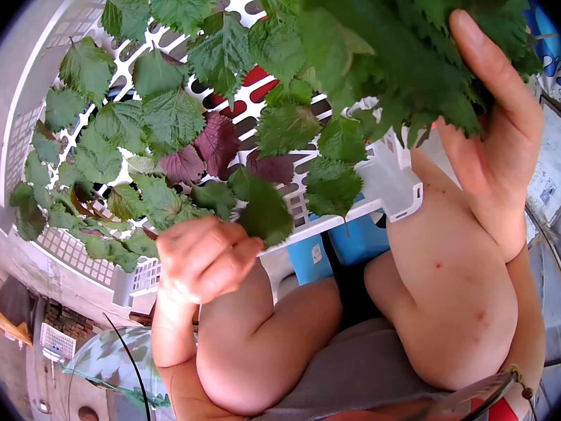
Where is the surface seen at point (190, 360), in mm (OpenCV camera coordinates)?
(-135, 223, 241)

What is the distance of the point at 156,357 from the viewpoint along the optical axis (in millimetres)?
243

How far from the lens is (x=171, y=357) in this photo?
23.6cm

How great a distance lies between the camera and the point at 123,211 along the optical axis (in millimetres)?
250

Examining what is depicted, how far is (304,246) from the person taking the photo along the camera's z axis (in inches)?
24.49

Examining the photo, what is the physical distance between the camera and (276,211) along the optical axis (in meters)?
0.206

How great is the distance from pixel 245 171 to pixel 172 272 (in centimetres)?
14.5

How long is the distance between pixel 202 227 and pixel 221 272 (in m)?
0.039

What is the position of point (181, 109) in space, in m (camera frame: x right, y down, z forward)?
(-0.098, -0.100, 0.179)

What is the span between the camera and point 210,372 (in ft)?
0.645

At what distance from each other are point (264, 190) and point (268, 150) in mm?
47

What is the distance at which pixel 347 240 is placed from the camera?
1.490 ft

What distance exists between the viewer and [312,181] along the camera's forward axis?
267mm

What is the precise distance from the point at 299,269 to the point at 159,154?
1.730 ft

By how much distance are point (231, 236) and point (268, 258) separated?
2.615ft

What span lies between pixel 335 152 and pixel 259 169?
0.094 m

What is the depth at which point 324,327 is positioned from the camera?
285 mm

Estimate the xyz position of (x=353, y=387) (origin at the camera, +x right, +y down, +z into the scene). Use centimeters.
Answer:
(7.7, 18.6, 15.8)
